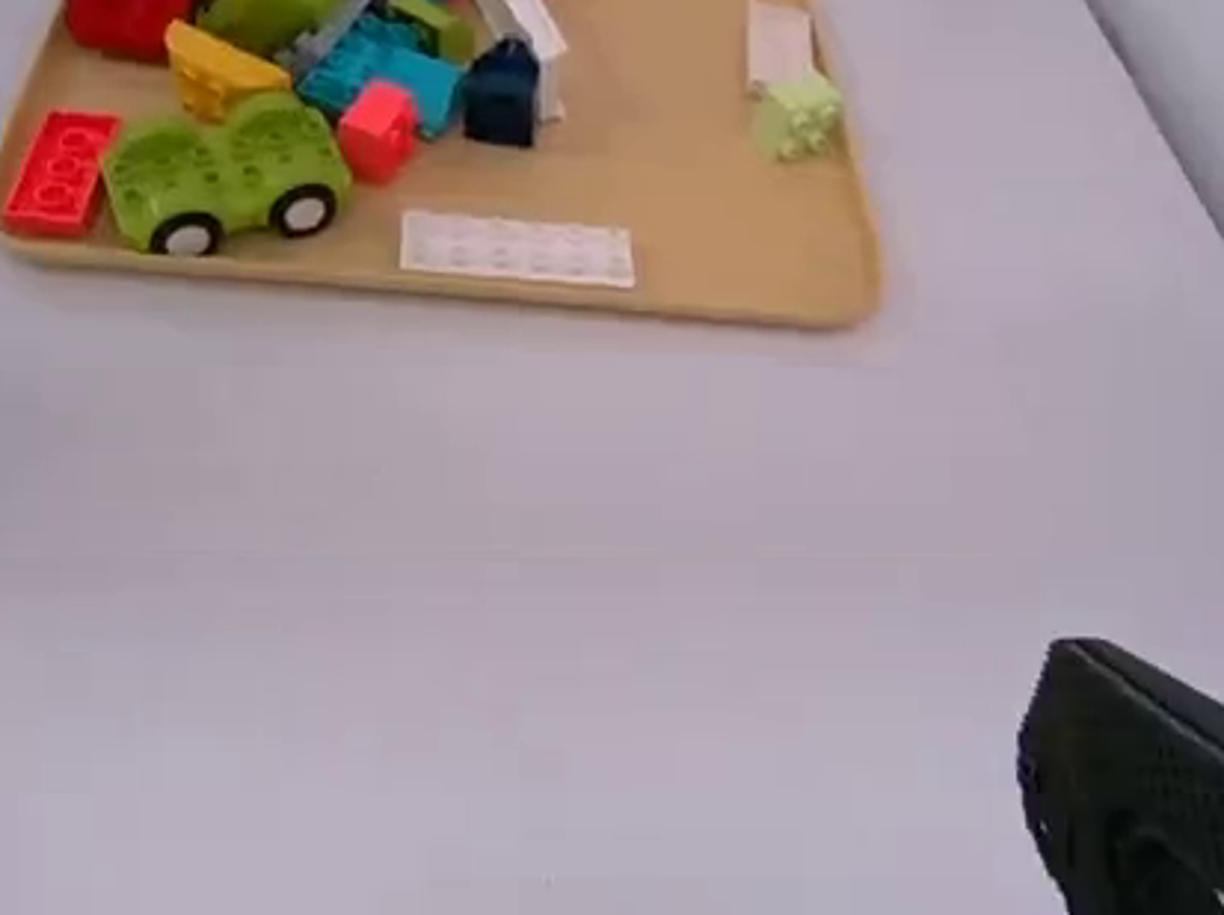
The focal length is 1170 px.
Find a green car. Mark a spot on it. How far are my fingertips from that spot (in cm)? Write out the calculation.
Where the fingertips would meet: at (482, 711), depth ≈ 9.5 cm
Green car: at (220, 182), depth ≈ 46.5 cm
Ahead = object depth − fingertip depth = 46.5 − 9.5 = 37.0 cm
Right of the fingertips ≈ -10.2 cm
Down from the fingertips ≈ -7.6 cm
Distance = √(ahead² + right² + down²) = √(37.0² + (-10.2)² + (-7.6)²) = 39.1 cm
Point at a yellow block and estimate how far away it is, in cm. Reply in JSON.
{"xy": [226, 75], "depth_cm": 50.1}
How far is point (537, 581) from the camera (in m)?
0.398
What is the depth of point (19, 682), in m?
0.358
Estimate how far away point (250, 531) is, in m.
0.399
